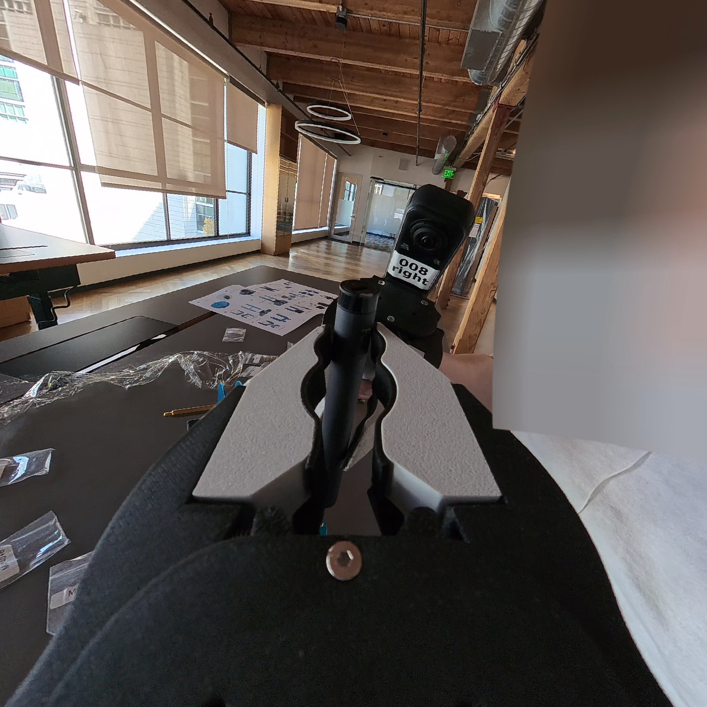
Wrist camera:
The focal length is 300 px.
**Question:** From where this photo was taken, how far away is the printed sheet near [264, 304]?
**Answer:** approximately 81.8 centimeters

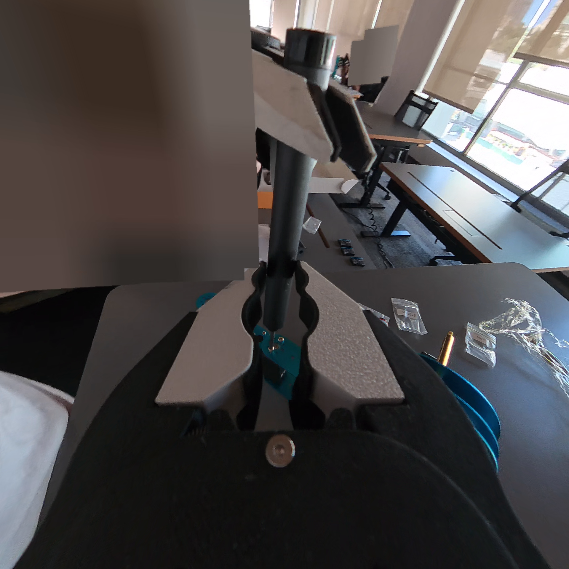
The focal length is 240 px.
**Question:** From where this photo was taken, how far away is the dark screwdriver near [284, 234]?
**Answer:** approximately 11.9 centimeters

